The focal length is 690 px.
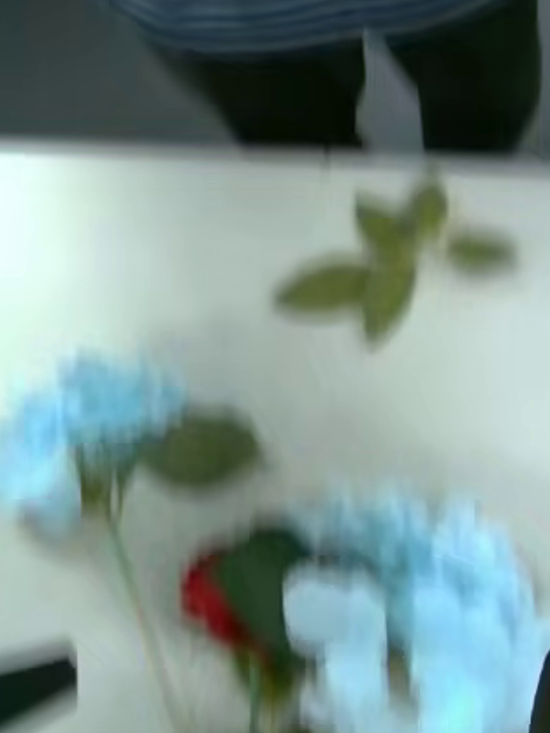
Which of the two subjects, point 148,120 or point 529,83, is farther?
point 148,120

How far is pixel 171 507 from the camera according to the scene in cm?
49.4

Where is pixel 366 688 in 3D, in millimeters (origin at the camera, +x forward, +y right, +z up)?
(337, 43, -152)

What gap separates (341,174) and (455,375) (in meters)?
0.171

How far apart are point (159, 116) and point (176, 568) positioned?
1254 mm

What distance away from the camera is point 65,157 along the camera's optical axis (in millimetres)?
601

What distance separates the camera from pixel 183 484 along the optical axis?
1.607ft

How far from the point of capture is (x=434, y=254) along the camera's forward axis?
18.64 inches

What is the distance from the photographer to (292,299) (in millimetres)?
498

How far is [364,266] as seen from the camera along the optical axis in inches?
19.19

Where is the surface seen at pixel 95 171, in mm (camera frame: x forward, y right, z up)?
(587, -157, 171)

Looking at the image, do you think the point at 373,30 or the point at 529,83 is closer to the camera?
the point at 373,30

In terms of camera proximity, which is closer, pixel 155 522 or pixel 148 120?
pixel 155 522

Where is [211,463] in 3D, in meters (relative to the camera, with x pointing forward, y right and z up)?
(0.470, -0.043, -0.065)

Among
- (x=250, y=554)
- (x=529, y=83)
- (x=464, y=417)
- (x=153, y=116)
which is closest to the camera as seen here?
(x=250, y=554)

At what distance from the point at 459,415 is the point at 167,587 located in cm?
22.8

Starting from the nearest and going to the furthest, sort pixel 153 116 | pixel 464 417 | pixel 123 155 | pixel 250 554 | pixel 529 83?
pixel 250 554 < pixel 464 417 < pixel 123 155 < pixel 529 83 < pixel 153 116

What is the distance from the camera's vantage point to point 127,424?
404 millimetres

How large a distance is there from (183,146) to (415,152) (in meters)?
0.497

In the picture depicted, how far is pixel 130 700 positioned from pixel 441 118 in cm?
66.5

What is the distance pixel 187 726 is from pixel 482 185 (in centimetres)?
41.0

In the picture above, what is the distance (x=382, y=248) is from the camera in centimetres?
48.4

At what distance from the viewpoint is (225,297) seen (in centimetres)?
51.8
